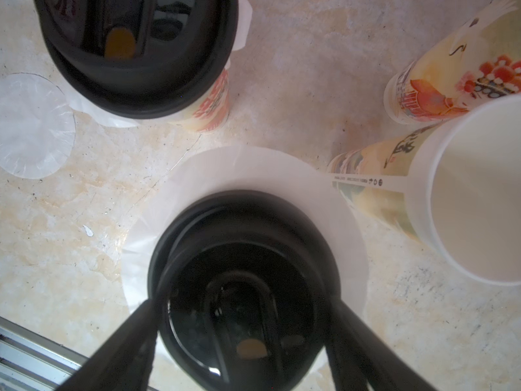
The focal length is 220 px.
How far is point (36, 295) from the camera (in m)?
0.29
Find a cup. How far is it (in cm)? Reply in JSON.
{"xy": [489, 63], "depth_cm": 14.8}
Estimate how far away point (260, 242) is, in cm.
8.6
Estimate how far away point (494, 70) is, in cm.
14.8
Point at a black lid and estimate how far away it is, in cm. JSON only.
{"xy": [148, 86], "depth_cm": 9.3}
